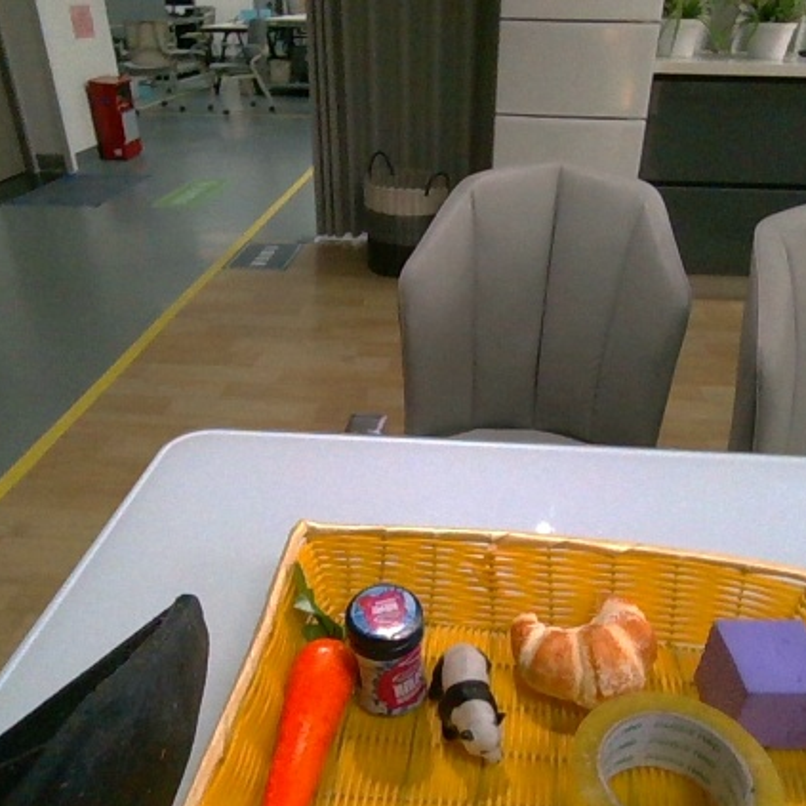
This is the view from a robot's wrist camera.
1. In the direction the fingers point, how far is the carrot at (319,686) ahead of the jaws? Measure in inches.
10.2in ahead.
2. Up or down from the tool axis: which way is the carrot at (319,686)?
Shift down.
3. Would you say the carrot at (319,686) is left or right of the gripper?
It's left for the carrot at (319,686).
